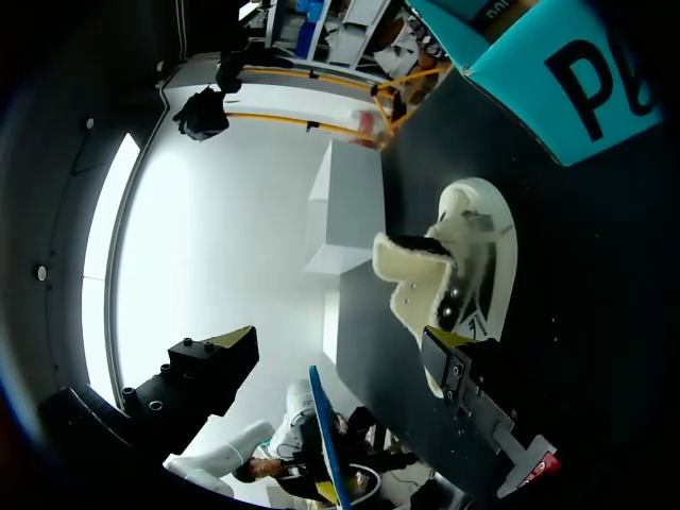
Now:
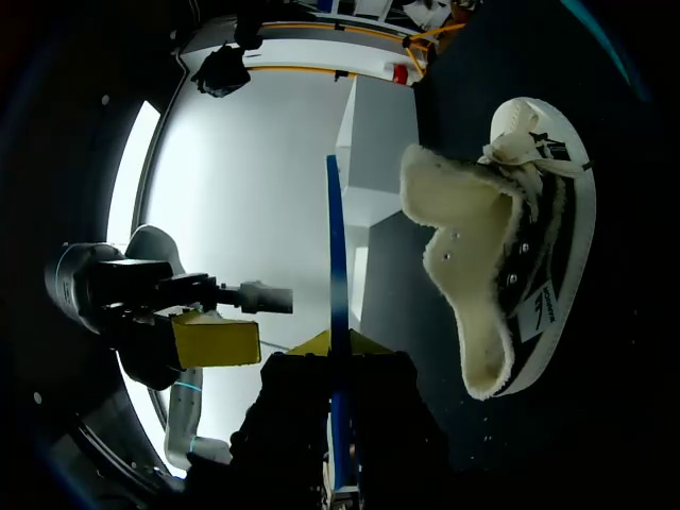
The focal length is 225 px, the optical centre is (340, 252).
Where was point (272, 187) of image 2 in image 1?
[244, 234]
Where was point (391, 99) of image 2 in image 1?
[362, 164]
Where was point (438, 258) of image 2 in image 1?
[400, 303]
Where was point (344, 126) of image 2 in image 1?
[318, 184]
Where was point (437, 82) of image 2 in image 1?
[401, 149]
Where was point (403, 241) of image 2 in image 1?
[370, 286]
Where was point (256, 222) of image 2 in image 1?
[229, 268]
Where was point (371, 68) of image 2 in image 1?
[339, 117]
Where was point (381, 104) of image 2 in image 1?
[353, 169]
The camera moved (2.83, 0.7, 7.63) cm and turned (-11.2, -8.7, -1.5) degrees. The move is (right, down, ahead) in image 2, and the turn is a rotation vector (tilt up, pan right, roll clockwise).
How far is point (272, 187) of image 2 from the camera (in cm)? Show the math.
Same point in image 1: (244, 234)
Lens distortion: small
Corrected for the turn = (244, 234) rotated by (11.2, 8.7, 1.5) degrees = (281, 188)
Disparity in x = 281 - 272 = 9 px, too small to triangulate
Estimated depth ≈ 158.4 cm
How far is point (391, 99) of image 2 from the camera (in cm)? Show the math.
Same point in image 1: (362, 164)
Lens distortion: too large to triangulate
Estimated depth ≈ 39.7 cm
